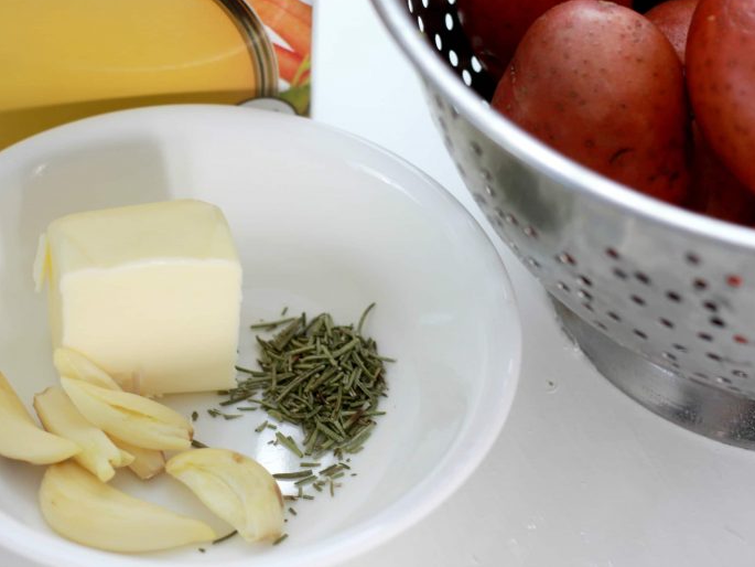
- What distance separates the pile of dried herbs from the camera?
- 18.9 in or so.
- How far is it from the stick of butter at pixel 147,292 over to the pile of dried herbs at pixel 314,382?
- Around 1.7 in.
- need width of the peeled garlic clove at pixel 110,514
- Something like 0.5 in.
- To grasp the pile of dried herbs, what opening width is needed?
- Probably around 1.3 in.
